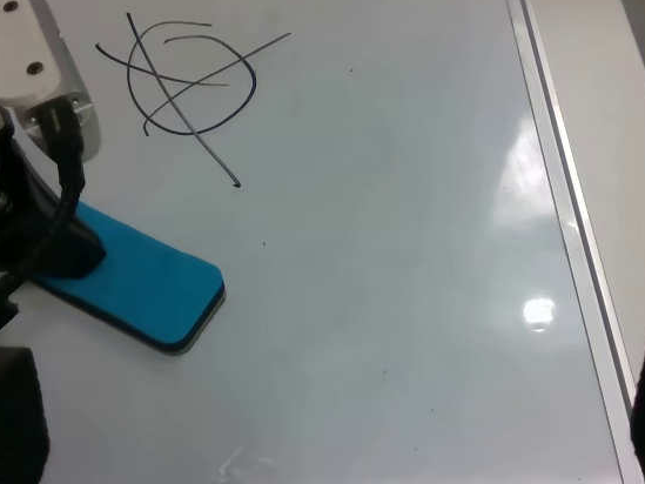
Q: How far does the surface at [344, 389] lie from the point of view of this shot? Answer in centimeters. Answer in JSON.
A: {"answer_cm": 37.9}
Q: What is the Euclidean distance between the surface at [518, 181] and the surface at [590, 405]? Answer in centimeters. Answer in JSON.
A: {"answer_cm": 14.8}
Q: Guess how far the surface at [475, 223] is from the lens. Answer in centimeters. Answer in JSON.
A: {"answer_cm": 43.8}
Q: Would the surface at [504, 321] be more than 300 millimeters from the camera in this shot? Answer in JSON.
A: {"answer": true}
